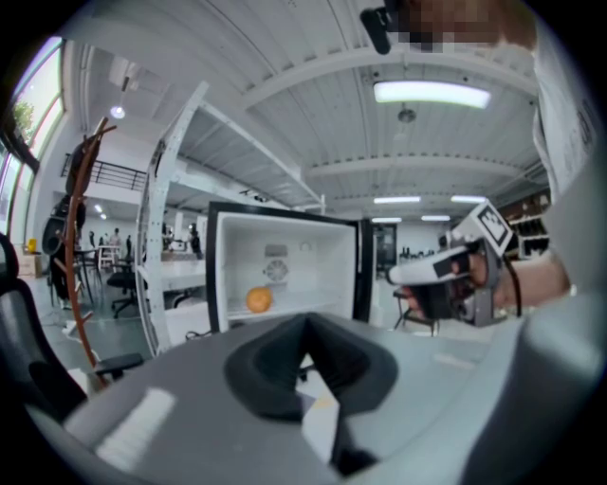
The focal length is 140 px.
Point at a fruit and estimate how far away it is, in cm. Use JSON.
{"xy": [258, 300], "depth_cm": 32.2}
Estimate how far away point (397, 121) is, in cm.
138.7
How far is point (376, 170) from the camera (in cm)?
272.7
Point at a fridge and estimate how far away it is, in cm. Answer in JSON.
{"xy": [285, 260], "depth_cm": 54.2}
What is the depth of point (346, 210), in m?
5.123
